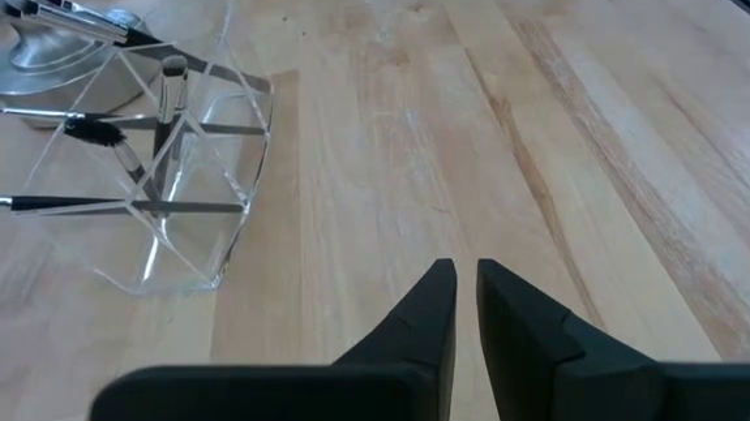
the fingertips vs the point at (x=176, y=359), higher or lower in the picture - higher
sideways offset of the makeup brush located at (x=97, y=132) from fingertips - 117 mm to the left
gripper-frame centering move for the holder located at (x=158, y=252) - 170 mm to the left and 62 mm down
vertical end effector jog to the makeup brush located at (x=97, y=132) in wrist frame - 29 mm up
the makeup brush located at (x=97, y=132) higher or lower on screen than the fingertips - higher
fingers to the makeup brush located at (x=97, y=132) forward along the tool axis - 40 mm
